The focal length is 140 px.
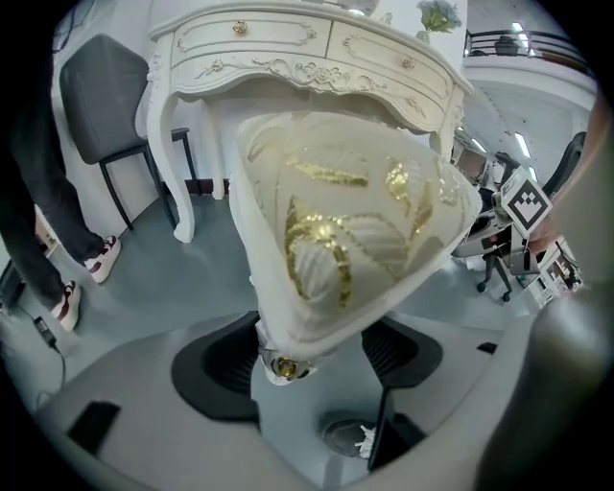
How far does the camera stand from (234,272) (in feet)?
1.523

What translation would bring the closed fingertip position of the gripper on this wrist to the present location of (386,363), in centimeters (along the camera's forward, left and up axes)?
(-5.3, -3.3, -0.9)

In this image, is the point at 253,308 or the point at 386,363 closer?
the point at 386,363

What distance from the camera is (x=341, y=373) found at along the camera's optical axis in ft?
0.959

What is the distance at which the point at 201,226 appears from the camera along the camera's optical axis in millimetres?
583

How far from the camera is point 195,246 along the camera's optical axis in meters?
0.502

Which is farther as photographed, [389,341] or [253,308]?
[253,308]

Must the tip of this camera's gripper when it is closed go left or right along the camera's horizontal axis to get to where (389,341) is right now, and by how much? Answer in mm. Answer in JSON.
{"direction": "right", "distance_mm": 31}

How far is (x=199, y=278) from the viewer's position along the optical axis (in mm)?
420

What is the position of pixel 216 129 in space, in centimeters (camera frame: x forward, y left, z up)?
(55.6, 47.3, 58.9)

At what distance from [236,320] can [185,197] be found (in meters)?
0.583

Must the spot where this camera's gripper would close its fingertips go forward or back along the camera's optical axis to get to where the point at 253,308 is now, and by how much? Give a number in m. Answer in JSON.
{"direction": "forward", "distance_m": 0.284}

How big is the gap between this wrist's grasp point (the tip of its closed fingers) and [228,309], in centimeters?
38.9

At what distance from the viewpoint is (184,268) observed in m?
0.429

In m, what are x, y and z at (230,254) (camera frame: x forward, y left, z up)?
(0.511, 0.294, -0.041)

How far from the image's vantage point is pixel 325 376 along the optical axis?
0.285 meters

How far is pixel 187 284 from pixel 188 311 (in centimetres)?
9.7

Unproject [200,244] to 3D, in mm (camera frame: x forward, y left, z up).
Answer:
(515, 445, -1)

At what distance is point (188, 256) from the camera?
1.530 feet

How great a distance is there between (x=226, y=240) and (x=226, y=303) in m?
0.273

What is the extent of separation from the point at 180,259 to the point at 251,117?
2.388 feet

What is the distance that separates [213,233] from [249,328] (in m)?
0.637

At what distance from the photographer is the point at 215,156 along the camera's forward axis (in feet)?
1.995

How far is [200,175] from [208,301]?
2.483ft
